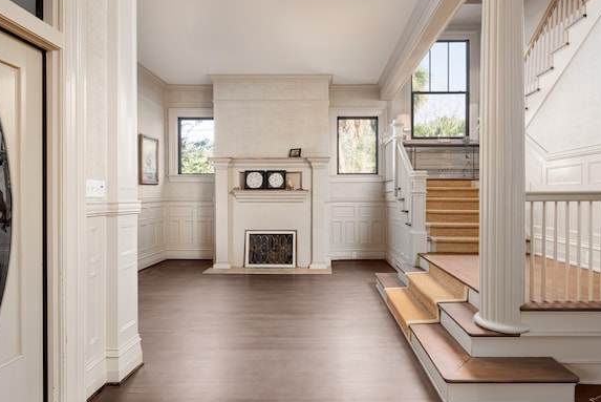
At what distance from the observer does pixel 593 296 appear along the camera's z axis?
2381mm

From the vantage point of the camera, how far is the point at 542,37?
14.6ft

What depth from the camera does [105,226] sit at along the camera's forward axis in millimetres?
2380

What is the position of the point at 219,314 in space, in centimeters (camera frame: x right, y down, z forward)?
(-82, 115, 375)

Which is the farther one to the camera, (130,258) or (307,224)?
(307,224)

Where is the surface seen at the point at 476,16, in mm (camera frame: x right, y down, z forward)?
(3141, -3284, 6524)

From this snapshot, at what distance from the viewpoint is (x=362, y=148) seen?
699 centimetres

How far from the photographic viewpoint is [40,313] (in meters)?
1.97

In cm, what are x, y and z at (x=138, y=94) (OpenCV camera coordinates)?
(-259, -170, 603)

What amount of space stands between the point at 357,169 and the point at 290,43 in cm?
271

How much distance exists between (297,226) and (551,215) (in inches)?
141

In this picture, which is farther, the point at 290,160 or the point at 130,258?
the point at 290,160

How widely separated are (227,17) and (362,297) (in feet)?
12.1

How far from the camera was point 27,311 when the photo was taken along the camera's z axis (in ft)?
6.21

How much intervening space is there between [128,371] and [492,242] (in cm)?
254

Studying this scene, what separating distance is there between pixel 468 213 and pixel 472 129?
8.50 ft

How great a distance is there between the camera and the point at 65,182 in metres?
2.01

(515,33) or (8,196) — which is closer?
(8,196)

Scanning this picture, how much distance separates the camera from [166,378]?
8.01 ft

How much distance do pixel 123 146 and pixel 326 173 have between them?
408 cm

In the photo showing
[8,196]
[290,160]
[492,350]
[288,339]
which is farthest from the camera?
[290,160]

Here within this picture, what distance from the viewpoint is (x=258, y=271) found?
5890 millimetres

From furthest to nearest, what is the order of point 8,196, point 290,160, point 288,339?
point 290,160, point 288,339, point 8,196
